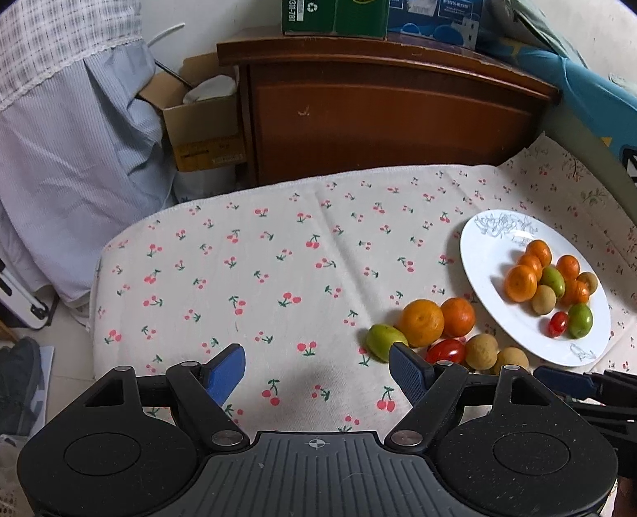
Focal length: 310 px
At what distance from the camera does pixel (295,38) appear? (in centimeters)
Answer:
26.6 cm
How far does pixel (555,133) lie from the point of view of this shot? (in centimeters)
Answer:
35.7 cm
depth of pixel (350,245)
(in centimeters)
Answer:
28.8 cm
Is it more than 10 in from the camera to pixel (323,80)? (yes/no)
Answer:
Yes
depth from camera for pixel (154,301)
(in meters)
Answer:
0.235 m
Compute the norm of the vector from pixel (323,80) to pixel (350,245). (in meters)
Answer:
0.203 m
